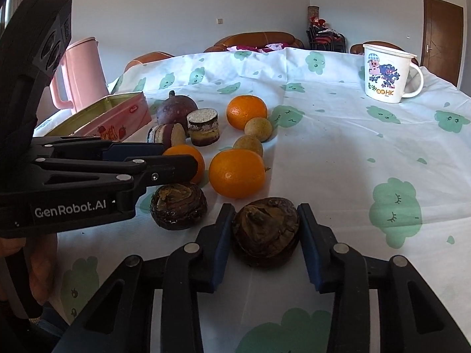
To fit around the orange near (236, 171), the fingers should spread 3.9 centimeters.
The distance from the camera to the orange near (236, 171) is 13.0 centimeters.
